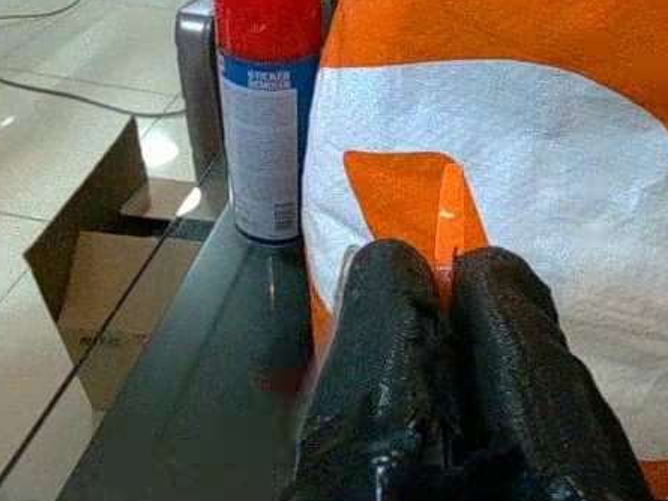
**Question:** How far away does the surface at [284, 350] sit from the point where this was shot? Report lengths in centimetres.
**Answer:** approximately 37.5 cm

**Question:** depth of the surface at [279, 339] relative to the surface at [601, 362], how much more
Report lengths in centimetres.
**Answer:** approximately 16.0 cm

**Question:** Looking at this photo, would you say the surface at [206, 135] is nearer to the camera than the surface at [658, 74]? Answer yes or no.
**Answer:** no

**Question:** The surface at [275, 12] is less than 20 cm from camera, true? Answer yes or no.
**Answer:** no

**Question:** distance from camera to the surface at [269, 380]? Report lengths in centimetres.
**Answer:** approximately 36.0 cm

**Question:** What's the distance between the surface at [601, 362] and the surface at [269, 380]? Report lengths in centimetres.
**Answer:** approximately 19.8 cm

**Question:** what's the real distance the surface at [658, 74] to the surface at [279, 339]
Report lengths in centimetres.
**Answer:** approximately 27.5 cm

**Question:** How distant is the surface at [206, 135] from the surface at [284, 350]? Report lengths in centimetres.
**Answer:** approximately 72.9 cm

